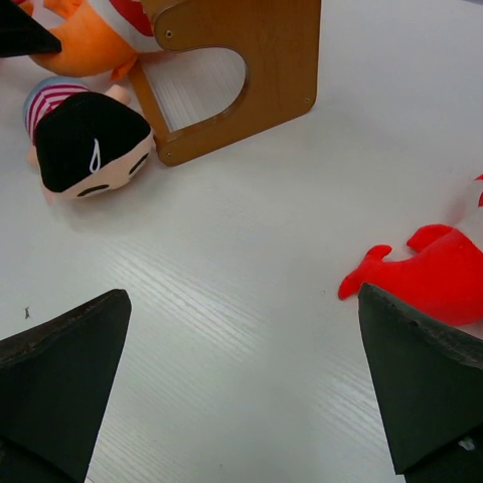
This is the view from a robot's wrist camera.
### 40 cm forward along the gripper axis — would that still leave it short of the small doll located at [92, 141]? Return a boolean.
False

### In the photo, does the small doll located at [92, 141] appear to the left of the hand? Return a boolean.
True

